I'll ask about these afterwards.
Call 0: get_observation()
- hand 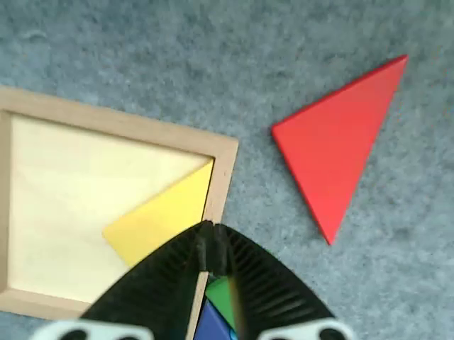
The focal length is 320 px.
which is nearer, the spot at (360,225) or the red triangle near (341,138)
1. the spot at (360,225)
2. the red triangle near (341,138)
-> 2.
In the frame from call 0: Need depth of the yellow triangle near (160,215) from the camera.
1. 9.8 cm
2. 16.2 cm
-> 2.
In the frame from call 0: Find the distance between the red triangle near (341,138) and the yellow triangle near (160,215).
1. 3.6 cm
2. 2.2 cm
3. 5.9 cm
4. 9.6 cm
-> 4.
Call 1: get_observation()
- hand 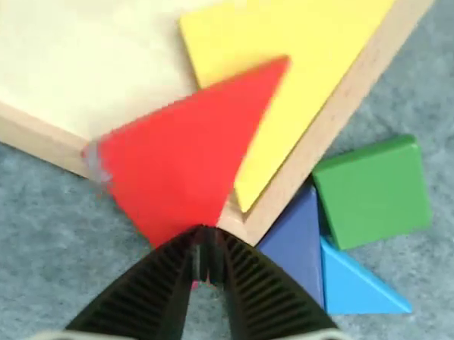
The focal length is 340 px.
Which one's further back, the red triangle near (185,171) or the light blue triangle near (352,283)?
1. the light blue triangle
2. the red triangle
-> 1.
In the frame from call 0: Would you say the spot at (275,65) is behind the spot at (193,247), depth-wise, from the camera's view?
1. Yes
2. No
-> 1.
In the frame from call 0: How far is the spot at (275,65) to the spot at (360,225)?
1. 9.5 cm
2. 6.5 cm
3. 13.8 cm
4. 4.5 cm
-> 1.
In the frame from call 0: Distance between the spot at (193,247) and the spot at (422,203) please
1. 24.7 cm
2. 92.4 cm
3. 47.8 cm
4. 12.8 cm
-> 4.
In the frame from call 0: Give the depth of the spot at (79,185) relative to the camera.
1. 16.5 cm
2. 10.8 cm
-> 1.
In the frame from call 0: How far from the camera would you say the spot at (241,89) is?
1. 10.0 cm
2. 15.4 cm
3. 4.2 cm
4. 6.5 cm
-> 2.
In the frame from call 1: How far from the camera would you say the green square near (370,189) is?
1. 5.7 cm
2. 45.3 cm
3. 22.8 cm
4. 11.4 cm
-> 4.
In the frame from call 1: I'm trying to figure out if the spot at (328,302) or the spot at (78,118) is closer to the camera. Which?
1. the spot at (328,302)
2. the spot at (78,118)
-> 2.
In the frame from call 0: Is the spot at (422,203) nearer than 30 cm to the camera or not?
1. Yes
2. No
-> 1.
